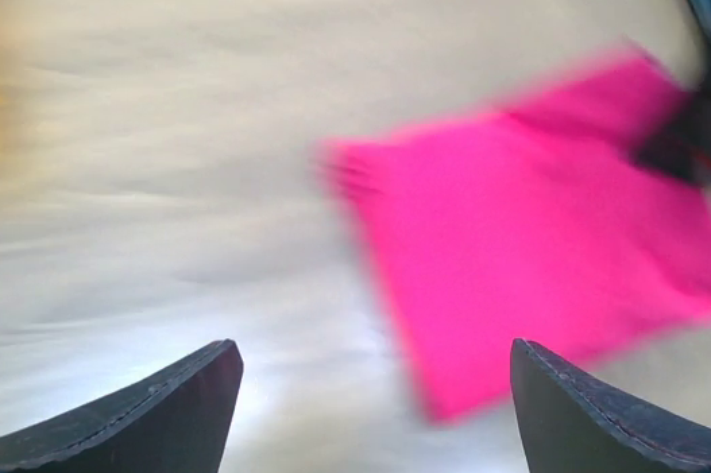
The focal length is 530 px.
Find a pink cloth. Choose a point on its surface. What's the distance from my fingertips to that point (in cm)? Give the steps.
Where the fingertips would meet: at (374, 351), depth ≈ 14.9 cm
Pink cloth: at (509, 221), depth ≈ 38.7 cm
Forward = object depth - fingertip depth = 38.7 - 14.9 = 23.8 cm
Right of the fingertips ≈ 9.0 cm
Down from the fingertips ≈ -6.9 cm
Total distance = √(forward² + right² + down²) = √(23.8² + 9.0² + (-6.9)²) = 26.4 cm
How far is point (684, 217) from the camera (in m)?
0.408
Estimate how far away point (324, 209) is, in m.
0.381
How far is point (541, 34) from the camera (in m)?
0.453
